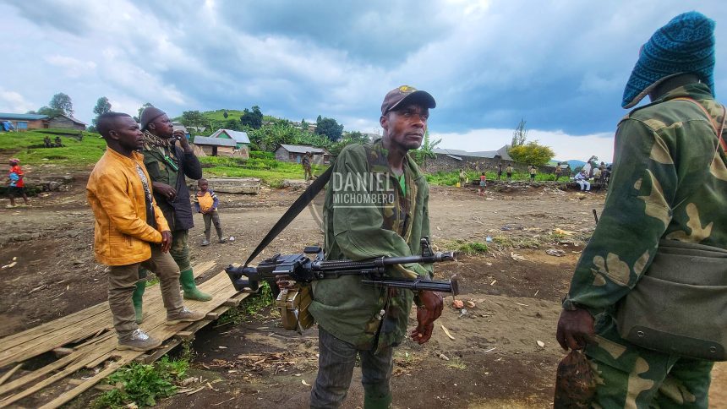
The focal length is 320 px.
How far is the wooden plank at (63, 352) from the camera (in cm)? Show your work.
Opposite edges: (53, 352), (74, 350)
True size: about 22.0 cm
Size in the image = sqrt((74 - 53)^2 + (352 - 350)^2) = 21 px
Depth = focal length * true size / size in the image = 320 * 22.0 / 21 = 335.2 cm
